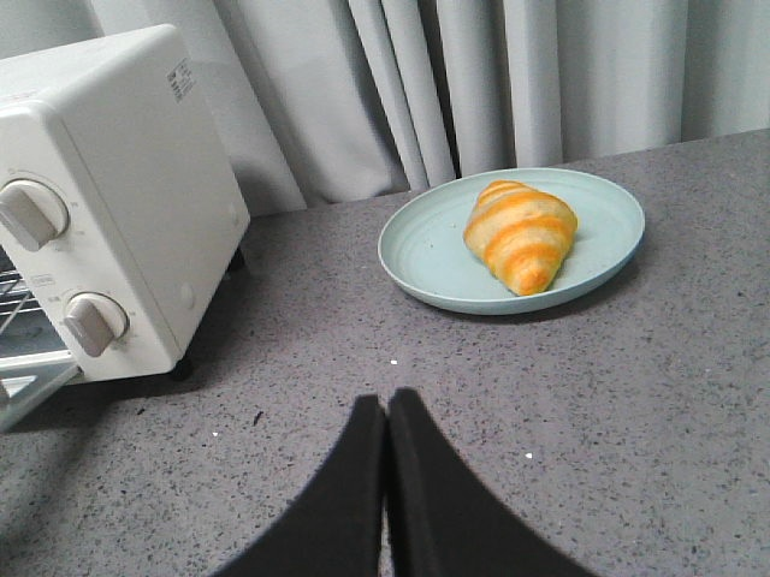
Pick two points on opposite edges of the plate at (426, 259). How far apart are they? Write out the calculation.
Physical span ≈ 19.3 cm
Edge pixels: (381, 263), (643, 219)
Span in pixels = √((643 - 381)² + (263 - 219)²) = 266 px
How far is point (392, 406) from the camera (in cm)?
10.4
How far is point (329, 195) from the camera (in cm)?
64.4
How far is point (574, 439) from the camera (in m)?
0.31
